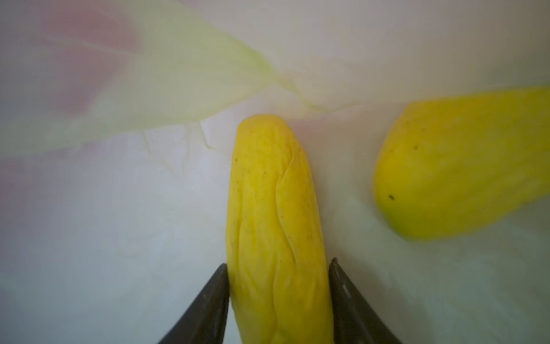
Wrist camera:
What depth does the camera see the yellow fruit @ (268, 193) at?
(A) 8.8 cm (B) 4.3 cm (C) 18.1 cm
(A)

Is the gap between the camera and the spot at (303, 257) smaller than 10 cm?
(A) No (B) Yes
(B)

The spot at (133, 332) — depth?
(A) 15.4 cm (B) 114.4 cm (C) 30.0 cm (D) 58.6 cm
(A)

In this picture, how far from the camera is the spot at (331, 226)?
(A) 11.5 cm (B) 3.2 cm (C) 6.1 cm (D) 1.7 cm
(A)

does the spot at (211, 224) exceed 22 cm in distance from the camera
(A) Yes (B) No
(B)

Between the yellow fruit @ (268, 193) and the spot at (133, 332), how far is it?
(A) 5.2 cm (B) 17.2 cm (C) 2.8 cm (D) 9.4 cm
(B)

